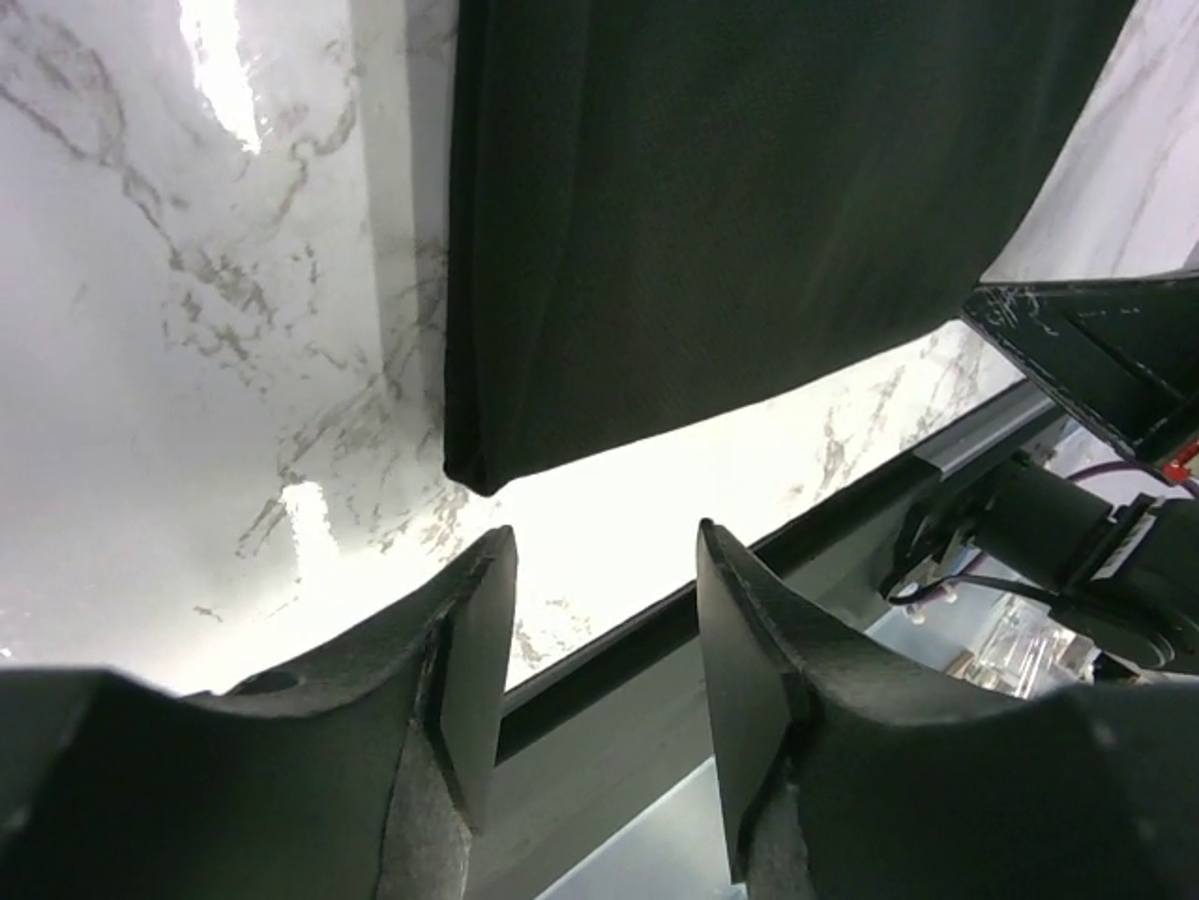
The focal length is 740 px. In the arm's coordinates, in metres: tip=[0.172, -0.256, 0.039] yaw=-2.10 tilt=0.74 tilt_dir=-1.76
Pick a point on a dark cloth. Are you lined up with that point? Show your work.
Dark cloth: at (718, 201)
Spot straight below the gripper: (530, 485)
Error right in the image ≈ 0.048 m
Error up in the image ≈ 0.054 m
Image right, in the arm's axes = (cos(yaw), sin(yaw)) = (cos(-2.10), sin(-2.10)) = (-0.505, -0.863)
Image up, in the arm's axes = (-sin(yaw), cos(yaw)) = (0.863, -0.505)
Move = error right × image right + error up × image up = 0.048 × (-0.505, -0.863) + 0.054 × (0.863, -0.505) = (0.022, -0.069) m
New position = tip + move = (0.172, -0.256) + (0.022, -0.069) = (0.194, -0.325) m
Distance to move = √(0.022² + (-0.069)²) = 0.072 m
Lined up (within 0.02 m)? 0.072 ≥ 0.02, so no
